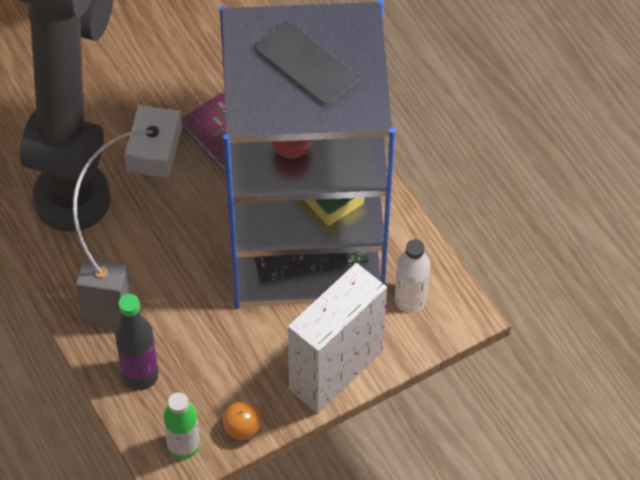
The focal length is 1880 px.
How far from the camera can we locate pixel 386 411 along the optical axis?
13.122ft

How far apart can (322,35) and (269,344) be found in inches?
22.03

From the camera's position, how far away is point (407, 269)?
304.4 centimetres

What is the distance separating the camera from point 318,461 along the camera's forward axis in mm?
3936

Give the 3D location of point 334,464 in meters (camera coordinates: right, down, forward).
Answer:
(0.030, 0.469, 3.932)

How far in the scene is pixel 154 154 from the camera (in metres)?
3.251

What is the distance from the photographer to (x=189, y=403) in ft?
9.584

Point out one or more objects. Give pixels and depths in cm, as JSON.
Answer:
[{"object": "bottle", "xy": [412, 277], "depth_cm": 305.0}, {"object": "phone", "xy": [306, 63], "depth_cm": 280.0}]

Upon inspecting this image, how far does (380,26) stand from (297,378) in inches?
22.84

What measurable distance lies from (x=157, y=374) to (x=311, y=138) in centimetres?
54.5

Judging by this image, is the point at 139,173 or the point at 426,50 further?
the point at 426,50

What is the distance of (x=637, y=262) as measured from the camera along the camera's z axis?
4202 millimetres

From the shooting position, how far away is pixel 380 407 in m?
4.005

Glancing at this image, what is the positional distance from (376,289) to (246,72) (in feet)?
1.315

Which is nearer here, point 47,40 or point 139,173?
point 47,40

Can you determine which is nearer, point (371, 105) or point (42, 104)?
point (371, 105)

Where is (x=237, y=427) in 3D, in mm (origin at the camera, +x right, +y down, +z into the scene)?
(-130, 296, 2977)

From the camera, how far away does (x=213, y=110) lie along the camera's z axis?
3343 mm
